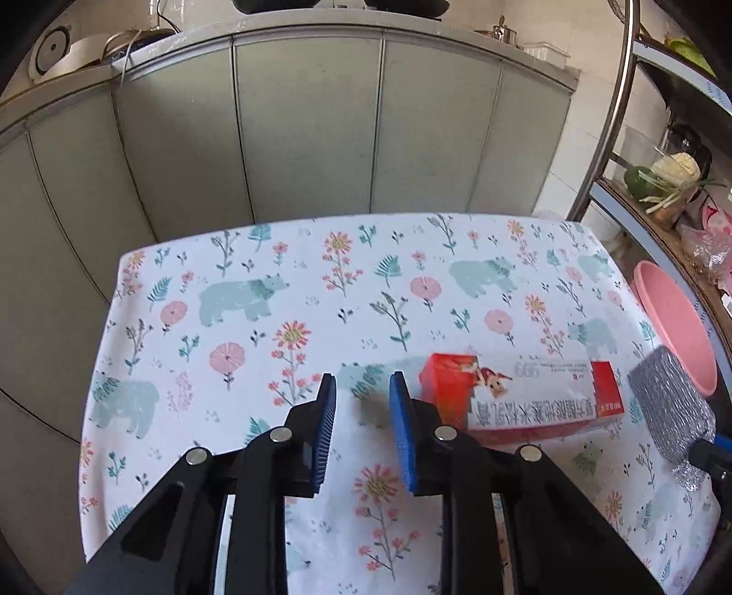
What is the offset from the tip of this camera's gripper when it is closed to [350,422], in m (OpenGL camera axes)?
(-0.007, -0.021, -0.003)

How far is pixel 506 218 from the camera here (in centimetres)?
24.8

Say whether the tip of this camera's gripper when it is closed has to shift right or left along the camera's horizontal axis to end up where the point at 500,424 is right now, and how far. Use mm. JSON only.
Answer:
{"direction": "right", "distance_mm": 62}

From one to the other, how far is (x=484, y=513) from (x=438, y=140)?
0.958m

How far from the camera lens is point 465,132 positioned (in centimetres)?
75.1

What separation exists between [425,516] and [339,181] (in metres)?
0.887

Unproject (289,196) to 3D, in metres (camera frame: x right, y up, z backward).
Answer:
(-0.238, 0.364, -0.825)

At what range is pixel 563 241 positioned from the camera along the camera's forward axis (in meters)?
0.249

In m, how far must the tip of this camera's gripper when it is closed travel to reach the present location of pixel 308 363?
0.039

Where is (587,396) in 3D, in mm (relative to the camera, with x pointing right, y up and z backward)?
(128, -49, -118)

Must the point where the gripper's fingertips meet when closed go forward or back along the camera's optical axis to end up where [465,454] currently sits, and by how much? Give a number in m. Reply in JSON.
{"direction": "back", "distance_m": 0.062}

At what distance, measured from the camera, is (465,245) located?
22.6 cm

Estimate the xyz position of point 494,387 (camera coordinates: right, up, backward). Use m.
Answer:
(0.062, -0.037, -0.121)

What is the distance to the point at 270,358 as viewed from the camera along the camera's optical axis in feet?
0.503

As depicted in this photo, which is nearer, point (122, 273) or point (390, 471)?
point (390, 471)

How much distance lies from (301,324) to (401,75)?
79.5 cm

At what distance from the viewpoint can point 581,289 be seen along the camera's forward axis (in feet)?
0.696

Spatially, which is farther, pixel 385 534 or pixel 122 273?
pixel 122 273

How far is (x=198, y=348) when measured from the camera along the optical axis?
0.152 m

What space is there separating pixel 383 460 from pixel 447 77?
924 millimetres

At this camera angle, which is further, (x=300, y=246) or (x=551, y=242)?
(x=551, y=242)

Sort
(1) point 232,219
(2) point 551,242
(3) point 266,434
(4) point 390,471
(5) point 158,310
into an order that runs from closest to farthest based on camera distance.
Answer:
1. (3) point 266,434
2. (4) point 390,471
3. (5) point 158,310
4. (2) point 551,242
5. (1) point 232,219

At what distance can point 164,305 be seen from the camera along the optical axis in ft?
0.557

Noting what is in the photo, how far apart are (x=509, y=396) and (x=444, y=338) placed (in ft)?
0.197

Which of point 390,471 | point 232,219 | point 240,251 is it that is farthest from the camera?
point 232,219

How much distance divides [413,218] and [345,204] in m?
0.733

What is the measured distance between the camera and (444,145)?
0.783 meters
